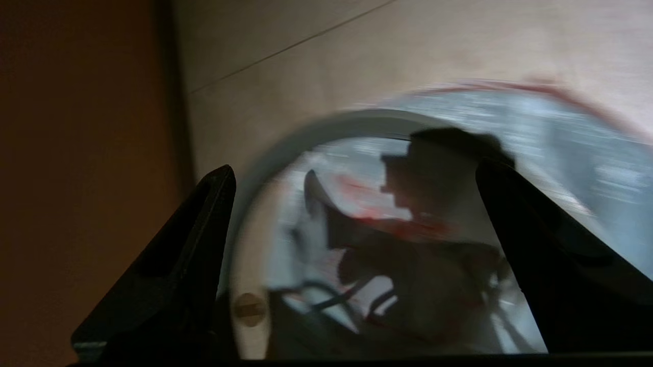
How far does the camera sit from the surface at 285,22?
61.9 centimeters
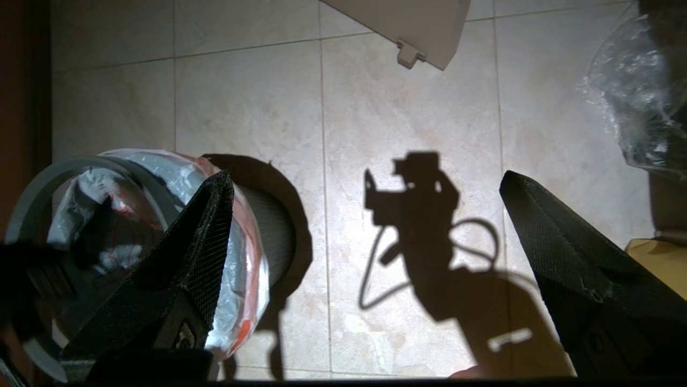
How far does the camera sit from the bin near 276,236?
54.1 centimeters
